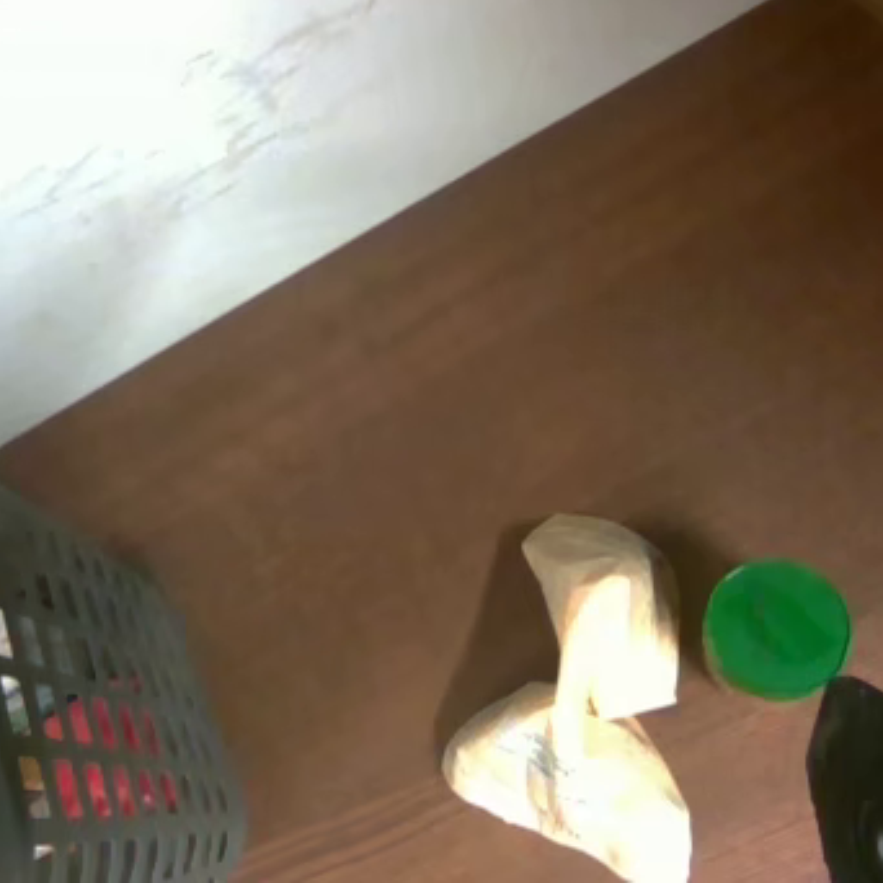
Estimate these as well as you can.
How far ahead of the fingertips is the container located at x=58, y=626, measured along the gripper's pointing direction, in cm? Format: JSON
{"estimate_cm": 25.5}
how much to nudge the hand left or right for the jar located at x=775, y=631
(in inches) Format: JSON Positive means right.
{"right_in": 7.5}
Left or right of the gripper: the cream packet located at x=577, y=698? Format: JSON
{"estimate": "right"}
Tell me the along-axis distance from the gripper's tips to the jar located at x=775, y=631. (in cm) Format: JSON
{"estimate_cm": 25.7}
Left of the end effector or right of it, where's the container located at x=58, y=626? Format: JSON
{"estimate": "left"}
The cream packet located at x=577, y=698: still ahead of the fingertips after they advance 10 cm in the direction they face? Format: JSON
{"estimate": true}
